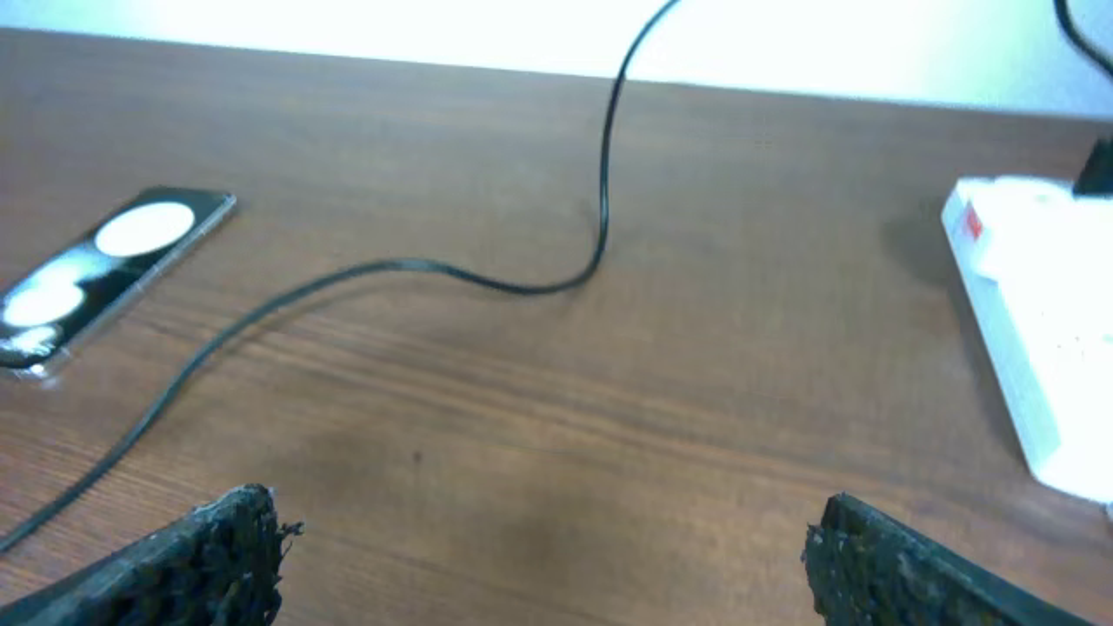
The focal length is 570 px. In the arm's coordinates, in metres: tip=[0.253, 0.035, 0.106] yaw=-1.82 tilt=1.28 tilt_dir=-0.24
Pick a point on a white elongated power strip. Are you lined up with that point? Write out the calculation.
White elongated power strip: pixel (1026, 331)
Spot straight below the gripper: below the picture
Gap right in the picture ~ 0.211 m
Gap up in the picture ~ 0.136 m
Picture right, in the arm's axes = (cos(yaw), sin(yaw)) = (cos(-1.82), sin(-1.82)) = (-0.247, -0.969)
Picture up, in the arm's axes = (-sin(yaw), cos(yaw)) = (0.969, -0.247)
Move = gap right * picture right + gap up * picture up = 0.211 * (-0.247, -0.969) + 0.136 * (0.969, -0.247) = (0.080, -0.238) m
New position = tip + move = (0.253, 0.035) + (0.080, -0.238) = (0.333, -0.203) m
Distance to move = sqrt(0.080**2 + (-0.238)**2) = 0.251 m
Lined up (within 0.02 m)? 0.251 >= 0.02, so no
